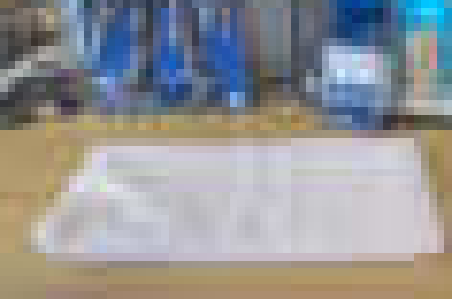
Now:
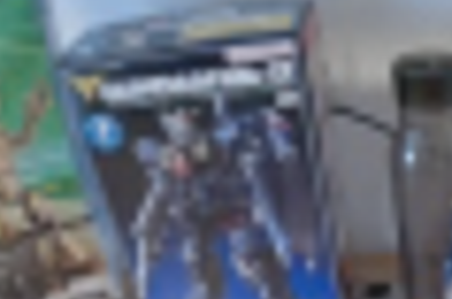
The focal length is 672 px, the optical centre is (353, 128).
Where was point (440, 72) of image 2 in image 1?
out of view
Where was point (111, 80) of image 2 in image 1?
out of view
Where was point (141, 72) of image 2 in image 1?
out of view
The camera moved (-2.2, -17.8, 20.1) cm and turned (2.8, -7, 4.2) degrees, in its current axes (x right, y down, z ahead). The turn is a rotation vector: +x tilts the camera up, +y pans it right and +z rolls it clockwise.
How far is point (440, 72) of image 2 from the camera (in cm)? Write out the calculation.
In image 1: out of view, so can't triangulate
Depth ≈ 50.6 cm
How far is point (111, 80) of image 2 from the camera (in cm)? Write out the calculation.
In image 1: out of view, so can't triangulate
Depth ≈ 48.3 cm
